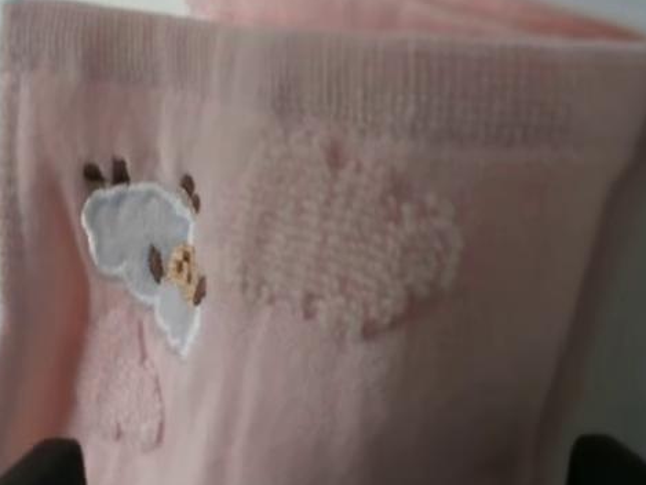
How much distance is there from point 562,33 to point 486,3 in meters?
0.016

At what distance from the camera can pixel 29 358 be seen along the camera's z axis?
0.191 meters

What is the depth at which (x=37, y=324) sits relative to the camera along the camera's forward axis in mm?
189

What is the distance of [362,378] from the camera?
12.4cm

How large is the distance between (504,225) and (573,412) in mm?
36

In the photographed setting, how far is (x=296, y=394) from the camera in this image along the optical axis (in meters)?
0.131

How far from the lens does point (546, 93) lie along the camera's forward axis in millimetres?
112

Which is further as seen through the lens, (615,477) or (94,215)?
(94,215)

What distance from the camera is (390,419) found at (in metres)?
0.124

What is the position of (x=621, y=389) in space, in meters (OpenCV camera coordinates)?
(0.045, 0.022, 0.126)

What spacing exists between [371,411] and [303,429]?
0.013 m

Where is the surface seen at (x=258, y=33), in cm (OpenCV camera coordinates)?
(-1.0, -3.3, 13.3)

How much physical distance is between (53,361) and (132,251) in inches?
1.45

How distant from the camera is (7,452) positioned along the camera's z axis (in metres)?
0.193

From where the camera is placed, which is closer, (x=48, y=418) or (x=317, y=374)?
(x=317, y=374)

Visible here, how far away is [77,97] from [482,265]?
9.6 centimetres

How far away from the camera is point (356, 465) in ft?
0.416

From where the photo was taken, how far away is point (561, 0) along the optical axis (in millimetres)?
134

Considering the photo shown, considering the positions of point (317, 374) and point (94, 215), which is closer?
point (317, 374)

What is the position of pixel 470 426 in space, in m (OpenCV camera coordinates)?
(0.022, 0.028, 0.128)
